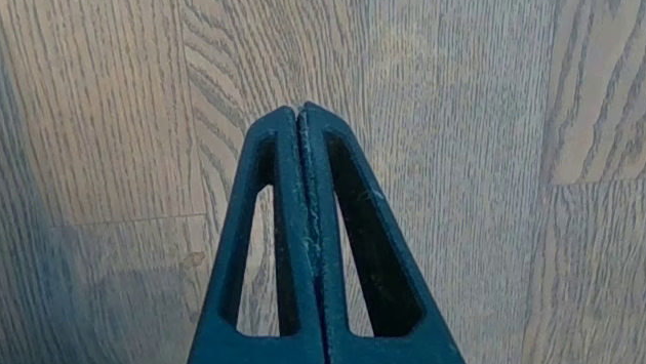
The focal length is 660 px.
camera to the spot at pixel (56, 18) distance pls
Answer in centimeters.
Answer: 42.4
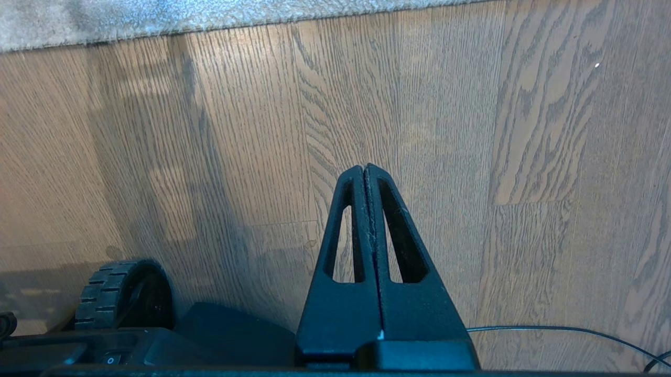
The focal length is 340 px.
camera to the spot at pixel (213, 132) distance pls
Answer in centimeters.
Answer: 45.4
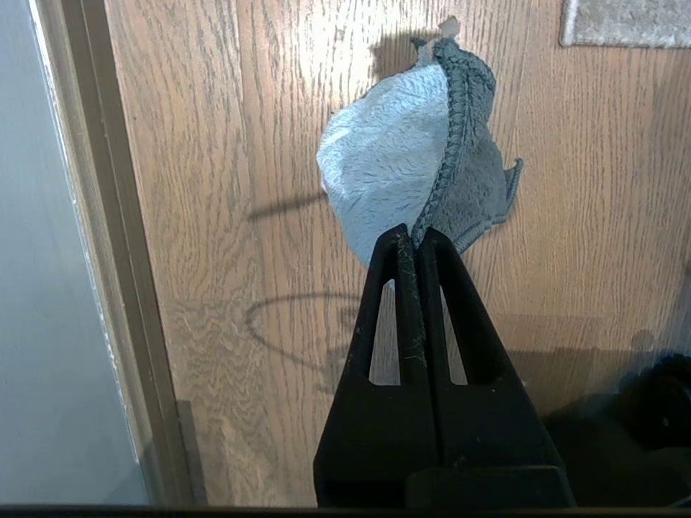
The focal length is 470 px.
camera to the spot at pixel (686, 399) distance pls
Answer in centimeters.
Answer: 43.4
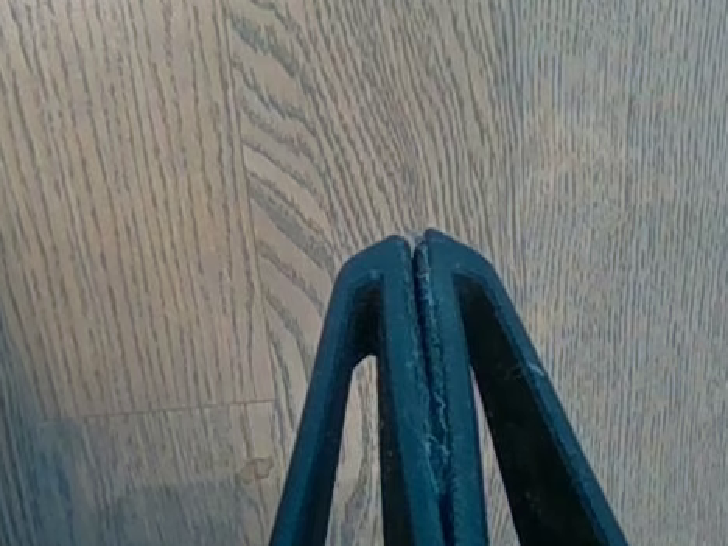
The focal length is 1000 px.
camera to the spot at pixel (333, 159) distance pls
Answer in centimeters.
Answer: 45.7
